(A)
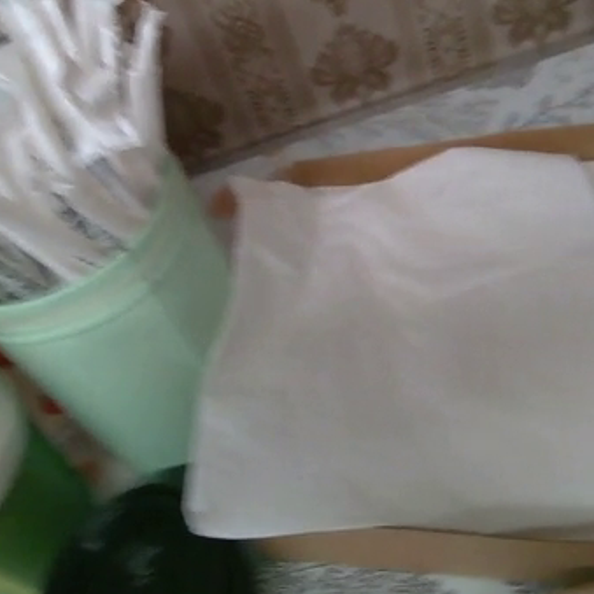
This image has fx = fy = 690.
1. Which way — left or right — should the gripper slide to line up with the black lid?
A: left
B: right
A
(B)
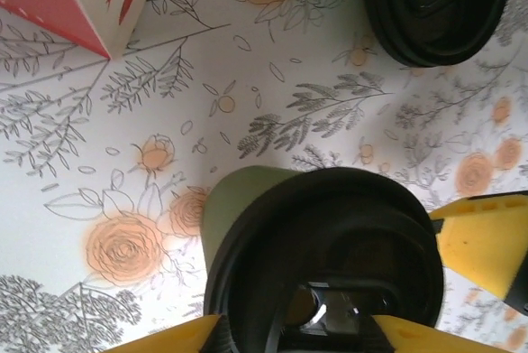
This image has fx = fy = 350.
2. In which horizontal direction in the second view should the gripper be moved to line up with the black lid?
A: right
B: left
A
